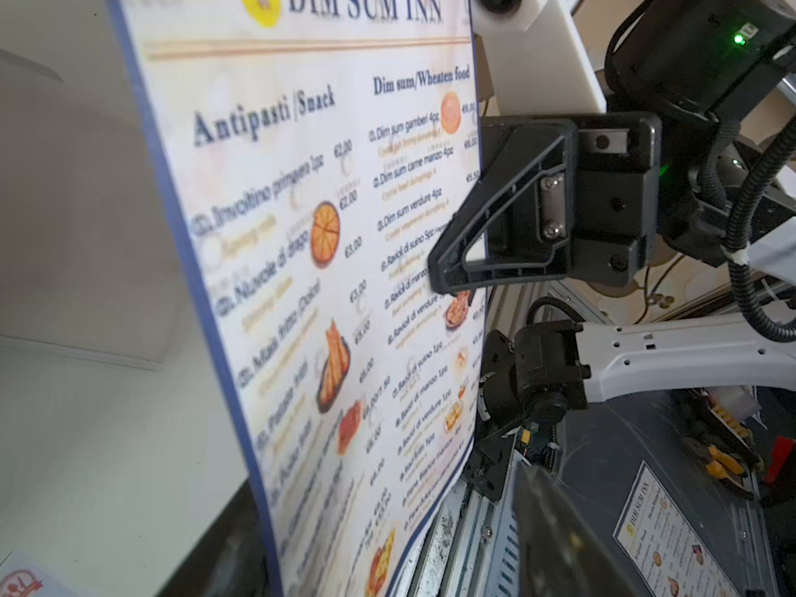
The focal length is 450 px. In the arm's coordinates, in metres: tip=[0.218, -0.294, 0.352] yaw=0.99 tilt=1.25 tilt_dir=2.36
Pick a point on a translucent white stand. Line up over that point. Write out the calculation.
Translucent white stand: at (36, 209)
Where the gripper would land: (346, 514)
Offset right in the image ~ -0.147 m
Offset up in the image ~ 0.171 m
Image right, in the arm's axes = (cos(yaw), sin(yaw)) = (cos(0.99), sin(0.99)) = (0.549, 0.836)
Image up, in the arm's axes = (-sin(yaw), cos(yaw)) = (-0.836, 0.549)
Move = offset right * image right + offset up * image up = -0.147 * (0.549, 0.836) + 0.171 * (-0.836, 0.549) = (-0.224, -0.029) m
New position = tip + move = (0.218, -0.294) + (-0.224, -0.029) = (-0.006, -0.323) m
Distance to move = sqrt((-0.224)**2 + (-0.029)**2) = 0.226 m
Lined up before moving (within 0.02 m)? 0.226 >= 0.02, so no
